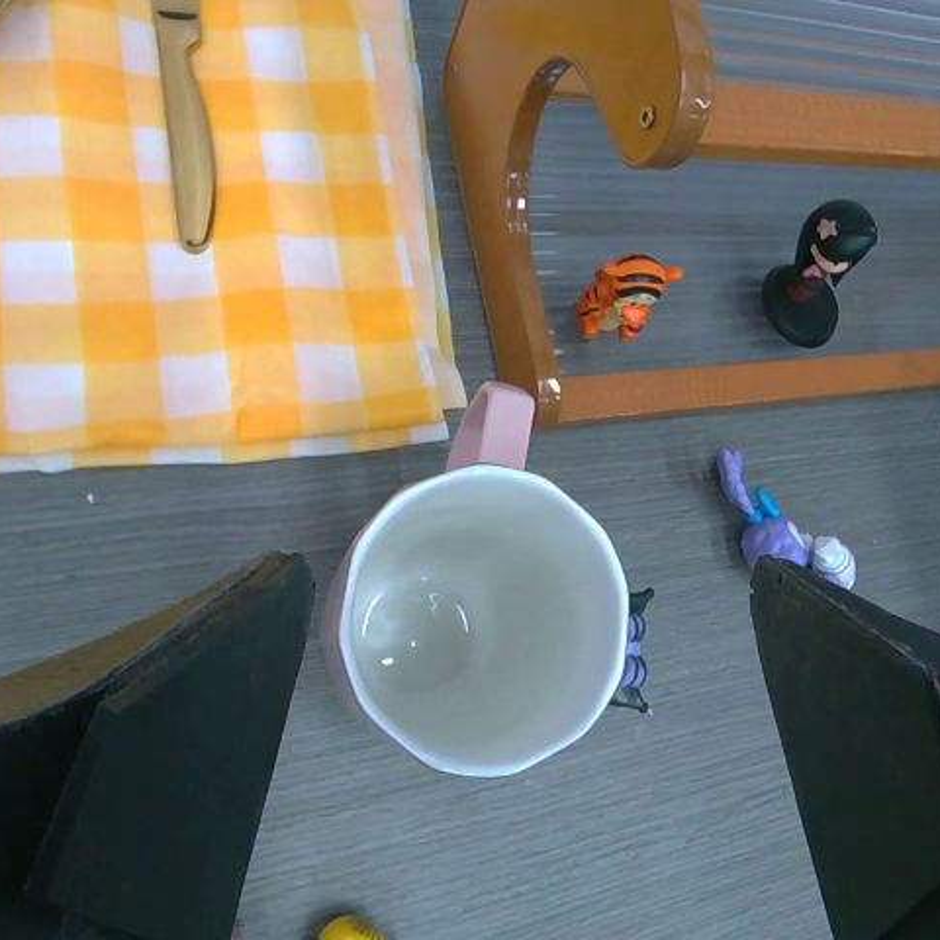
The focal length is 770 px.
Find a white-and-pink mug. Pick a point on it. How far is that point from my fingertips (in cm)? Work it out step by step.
Where the fingertips would meet: pixel (528, 568), depth ~ 14.9 cm
White-and-pink mug: pixel (488, 617), depth ~ 29.5 cm
Forward = object depth - fingertip depth = 29.5 - 14.9 = 14.6 cm
Right of the fingertips ~ -1.9 cm
Down from the fingertips ~ 3.7 cm
Distance = sqrt(forward**2 + right**2 + down**2) = sqrt(14.6**2 + (-1.9)**2 + 3.7**2) = 15.2 cm
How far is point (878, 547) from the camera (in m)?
0.402
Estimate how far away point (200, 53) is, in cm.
33.0
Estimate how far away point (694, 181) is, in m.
0.410
